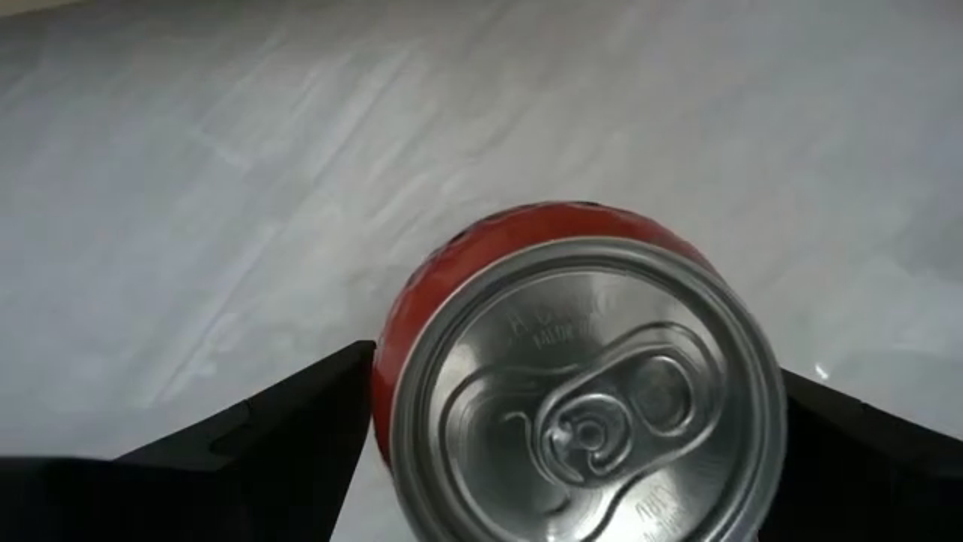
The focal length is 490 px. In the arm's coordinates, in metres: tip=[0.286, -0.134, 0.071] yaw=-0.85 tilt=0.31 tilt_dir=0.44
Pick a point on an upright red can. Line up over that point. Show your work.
Upright red can: at (580, 407)
Spot straight below the gripper: (530, 360)
Offset right in the image ≈ 0.001 m
Offset up in the image ≈ 0.002 m
Image right, in the arm's axes = (cos(yaw), sin(yaw)) = (cos(-0.85), sin(-0.85)) = (0.660, -0.751)
Image up, in the arm's axes = (-sin(yaw), cos(yaw)) = (0.751, 0.660)
Move = offset right * image right + offset up * image up = 0.001 * (0.660, -0.751) + 0.002 * (0.751, 0.660) = (0.002, 0.001) m
Target = tip + move = (0.286, -0.134) + (0.002, 0.001) = (0.288, -0.133) m
Distance to move = sqrt(0.002^2 + 0.001^2) = 0.002 m
Lined up already (within 0.02 m)? 0.002 < 0.02, so yes
